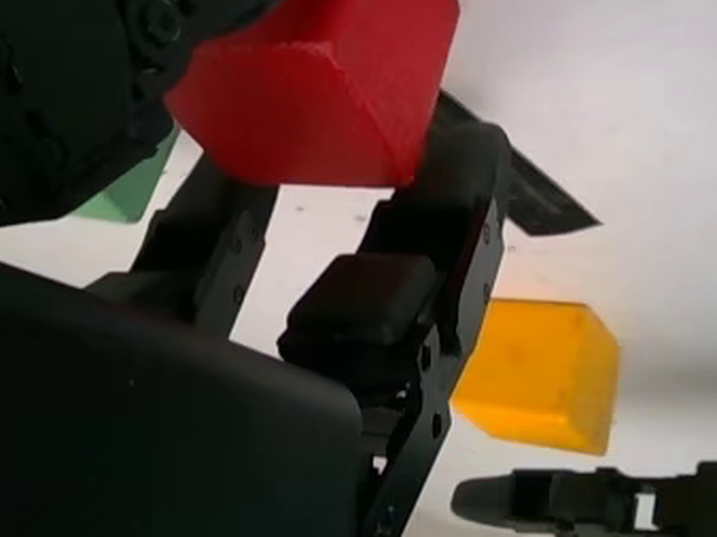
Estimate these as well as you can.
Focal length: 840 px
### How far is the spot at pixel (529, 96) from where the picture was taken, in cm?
21.5 cm.

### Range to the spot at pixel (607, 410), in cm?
34.0 cm.

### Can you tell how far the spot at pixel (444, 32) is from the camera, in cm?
15.9 cm.

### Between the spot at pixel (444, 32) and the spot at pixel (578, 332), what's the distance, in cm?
19.0 cm.

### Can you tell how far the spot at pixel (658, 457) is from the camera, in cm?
51.0 cm.

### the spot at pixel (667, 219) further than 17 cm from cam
Yes.

